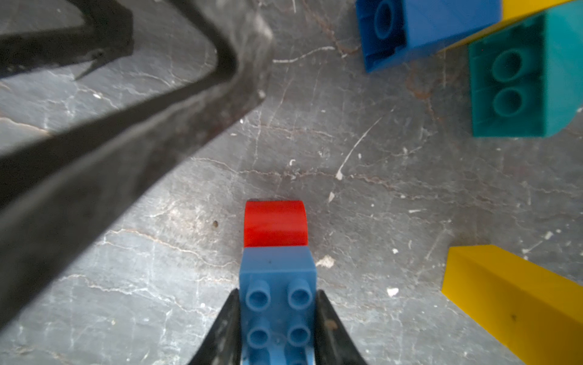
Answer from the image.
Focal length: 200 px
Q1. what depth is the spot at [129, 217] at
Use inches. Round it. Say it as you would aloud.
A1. Four inches

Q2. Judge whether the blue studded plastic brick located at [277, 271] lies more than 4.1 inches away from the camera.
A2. No

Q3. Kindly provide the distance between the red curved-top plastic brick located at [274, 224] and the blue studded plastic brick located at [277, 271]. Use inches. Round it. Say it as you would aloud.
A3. One inch

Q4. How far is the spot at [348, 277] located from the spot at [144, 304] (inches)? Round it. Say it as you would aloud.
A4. Five inches

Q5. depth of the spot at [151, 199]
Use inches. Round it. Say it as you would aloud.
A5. Four inches

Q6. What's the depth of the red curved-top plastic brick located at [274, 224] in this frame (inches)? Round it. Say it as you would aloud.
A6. Four inches

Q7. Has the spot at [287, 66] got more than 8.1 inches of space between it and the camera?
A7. No

